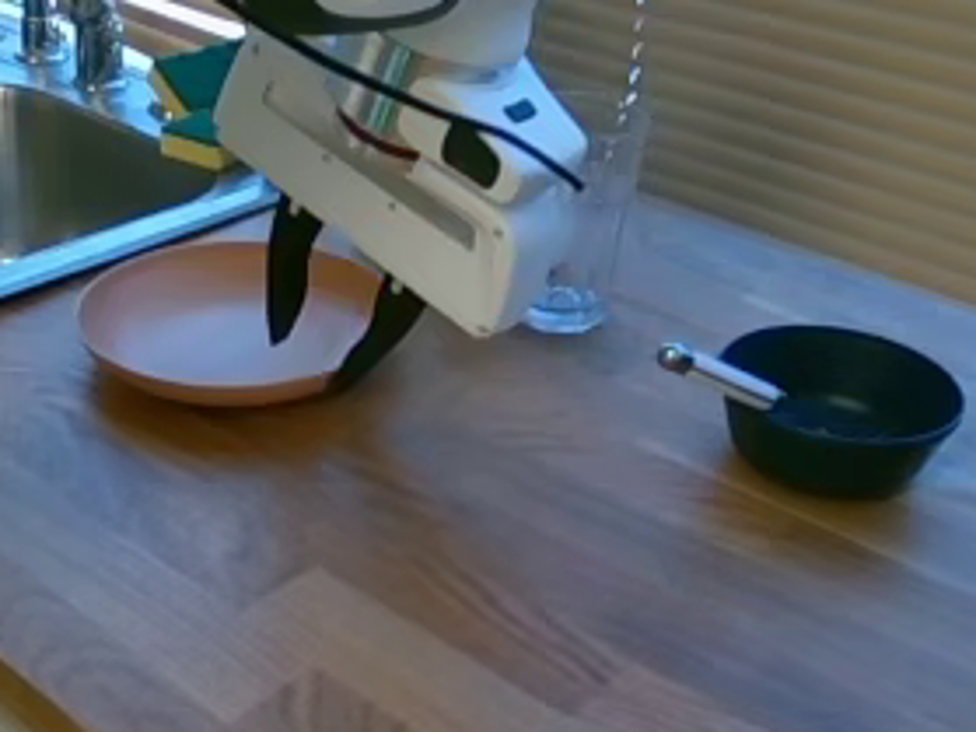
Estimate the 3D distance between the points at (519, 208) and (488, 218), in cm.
1.5
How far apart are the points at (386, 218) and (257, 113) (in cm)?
9.3
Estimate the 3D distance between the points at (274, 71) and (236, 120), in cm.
4.1
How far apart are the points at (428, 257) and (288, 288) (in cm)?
10.8
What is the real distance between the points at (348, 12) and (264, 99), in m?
0.169
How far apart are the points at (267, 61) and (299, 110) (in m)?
0.029
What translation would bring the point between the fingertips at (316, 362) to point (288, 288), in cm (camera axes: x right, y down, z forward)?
-1.5, -3.9, -2.3
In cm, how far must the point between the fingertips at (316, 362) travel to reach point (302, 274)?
5.2
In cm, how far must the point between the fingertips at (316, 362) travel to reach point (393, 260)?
10.8
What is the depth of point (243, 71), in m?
0.704
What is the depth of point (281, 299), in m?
0.760
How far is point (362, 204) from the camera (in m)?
0.686
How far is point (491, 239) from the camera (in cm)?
64.0
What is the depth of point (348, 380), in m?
0.750
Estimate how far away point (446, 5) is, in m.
0.558
